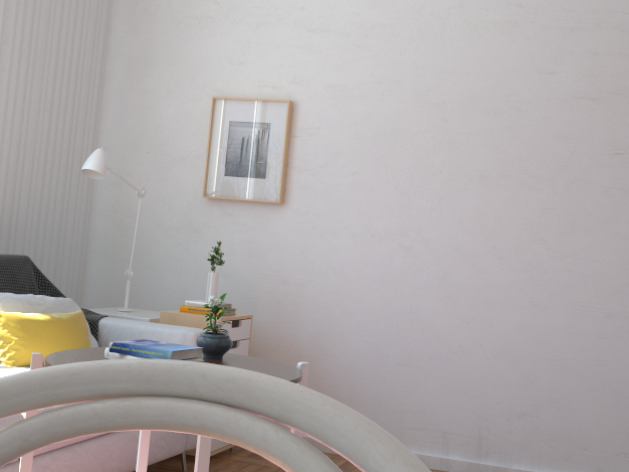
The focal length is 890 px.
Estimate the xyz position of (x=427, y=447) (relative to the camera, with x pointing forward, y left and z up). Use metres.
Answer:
(4.24, -0.54, -1.00)

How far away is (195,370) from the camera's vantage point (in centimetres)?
49

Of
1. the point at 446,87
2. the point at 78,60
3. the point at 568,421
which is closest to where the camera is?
the point at 568,421

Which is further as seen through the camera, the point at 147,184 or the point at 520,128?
the point at 147,184

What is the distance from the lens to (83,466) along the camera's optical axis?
119 inches

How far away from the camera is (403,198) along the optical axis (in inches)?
170

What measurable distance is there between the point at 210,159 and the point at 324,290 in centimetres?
91

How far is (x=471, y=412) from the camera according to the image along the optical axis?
4.17 metres

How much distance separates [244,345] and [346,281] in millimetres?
587

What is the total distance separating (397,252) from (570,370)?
99cm

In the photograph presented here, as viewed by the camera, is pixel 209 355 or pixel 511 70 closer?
pixel 209 355

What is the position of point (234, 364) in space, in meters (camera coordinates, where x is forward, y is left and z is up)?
(2.31, 0.20, -0.33)

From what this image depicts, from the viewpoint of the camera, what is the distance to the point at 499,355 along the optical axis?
4139 mm

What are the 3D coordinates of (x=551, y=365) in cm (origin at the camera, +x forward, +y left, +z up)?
(406, -109, -60)

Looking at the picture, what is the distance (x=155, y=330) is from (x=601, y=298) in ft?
6.51

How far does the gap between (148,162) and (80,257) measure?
1.98ft

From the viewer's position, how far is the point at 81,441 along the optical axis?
3060 mm

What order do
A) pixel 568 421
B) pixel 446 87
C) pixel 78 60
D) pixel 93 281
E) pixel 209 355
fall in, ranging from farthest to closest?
pixel 93 281 > pixel 78 60 > pixel 446 87 > pixel 568 421 > pixel 209 355

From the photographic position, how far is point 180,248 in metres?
4.73

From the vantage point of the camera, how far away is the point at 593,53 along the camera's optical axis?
4.05m

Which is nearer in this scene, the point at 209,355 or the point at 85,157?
the point at 209,355

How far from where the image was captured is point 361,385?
436 cm

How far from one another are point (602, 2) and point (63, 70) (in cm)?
261
